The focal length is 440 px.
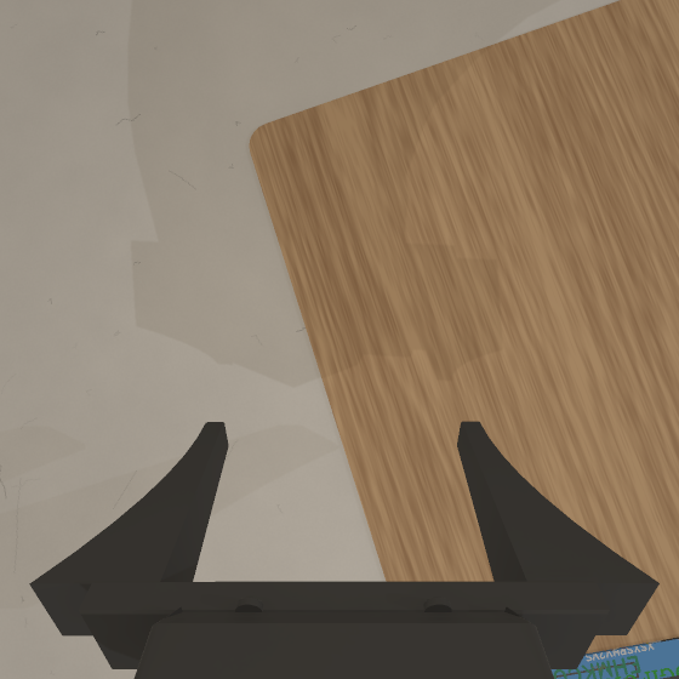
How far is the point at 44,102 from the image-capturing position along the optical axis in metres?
0.178

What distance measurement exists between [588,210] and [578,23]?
72mm

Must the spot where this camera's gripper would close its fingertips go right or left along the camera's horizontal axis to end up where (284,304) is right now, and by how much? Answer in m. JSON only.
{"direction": "left", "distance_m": 0.021}

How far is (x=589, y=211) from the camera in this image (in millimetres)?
159

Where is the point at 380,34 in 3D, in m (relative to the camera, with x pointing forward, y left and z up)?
(0.171, -0.016, 0.118)

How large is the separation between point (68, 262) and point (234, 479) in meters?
0.105

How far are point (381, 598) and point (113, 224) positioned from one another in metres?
0.160

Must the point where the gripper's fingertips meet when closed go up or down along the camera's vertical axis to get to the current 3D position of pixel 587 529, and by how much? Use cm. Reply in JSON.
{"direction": "down", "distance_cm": 3.5}

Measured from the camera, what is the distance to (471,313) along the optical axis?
0.519ft

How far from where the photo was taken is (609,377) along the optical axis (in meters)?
0.153

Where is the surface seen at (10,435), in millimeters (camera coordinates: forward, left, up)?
(166, 124, -36)

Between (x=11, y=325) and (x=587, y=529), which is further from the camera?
(x=11, y=325)

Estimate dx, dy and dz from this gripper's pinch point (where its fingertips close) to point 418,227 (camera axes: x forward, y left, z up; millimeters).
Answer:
(27, -28, 70)

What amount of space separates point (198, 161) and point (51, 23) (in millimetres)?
88

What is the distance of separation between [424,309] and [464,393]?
33mm

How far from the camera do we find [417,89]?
0.168m

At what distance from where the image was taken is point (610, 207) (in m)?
0.159

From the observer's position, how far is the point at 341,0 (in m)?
0.174

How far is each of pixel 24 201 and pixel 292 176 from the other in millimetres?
107

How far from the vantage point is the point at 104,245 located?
17.1 cm

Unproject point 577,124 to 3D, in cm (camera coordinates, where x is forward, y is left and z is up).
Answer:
(16.2, -8.7, 7.9)

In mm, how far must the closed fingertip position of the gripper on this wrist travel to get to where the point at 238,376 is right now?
49

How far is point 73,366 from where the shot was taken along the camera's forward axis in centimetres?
16.7
